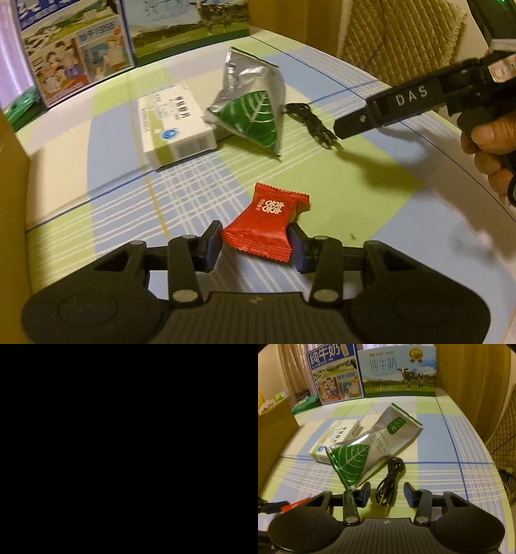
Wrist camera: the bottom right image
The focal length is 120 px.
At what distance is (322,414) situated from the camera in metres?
0.395

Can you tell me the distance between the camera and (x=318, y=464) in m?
0.221

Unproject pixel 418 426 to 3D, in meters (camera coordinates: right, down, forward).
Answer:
(0.068, -0.063, 0.246)

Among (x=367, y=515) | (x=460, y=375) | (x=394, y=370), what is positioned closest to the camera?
(x=367, y=515)

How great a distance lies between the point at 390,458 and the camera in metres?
0.202

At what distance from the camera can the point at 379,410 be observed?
34.4cm

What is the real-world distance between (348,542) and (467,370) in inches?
27.08

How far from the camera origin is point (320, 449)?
8.28 inches

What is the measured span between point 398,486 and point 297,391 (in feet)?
6.721

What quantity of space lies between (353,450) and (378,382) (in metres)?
0.331

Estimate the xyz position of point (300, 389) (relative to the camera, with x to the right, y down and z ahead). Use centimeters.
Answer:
(-129.2, -99.2, 124.6)

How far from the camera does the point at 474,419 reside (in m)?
0.559

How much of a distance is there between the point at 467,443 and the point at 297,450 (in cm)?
41.8

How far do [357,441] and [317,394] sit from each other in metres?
0.441

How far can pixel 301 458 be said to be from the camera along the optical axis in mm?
239

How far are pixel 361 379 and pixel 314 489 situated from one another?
0.400 meters

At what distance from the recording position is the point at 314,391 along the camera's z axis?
121.0 cm

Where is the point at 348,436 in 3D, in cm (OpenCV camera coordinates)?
(-7.9, -4.0, 23.9)

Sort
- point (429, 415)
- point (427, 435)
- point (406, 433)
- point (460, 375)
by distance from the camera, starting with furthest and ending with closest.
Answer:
point (460, 375), point (429, 415), point (427, 435), point (406, 433)

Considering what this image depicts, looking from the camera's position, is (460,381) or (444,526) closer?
(444,526)

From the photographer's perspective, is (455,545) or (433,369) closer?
(455,545)

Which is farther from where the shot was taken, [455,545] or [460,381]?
[460,381]

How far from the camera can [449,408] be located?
32.5cm
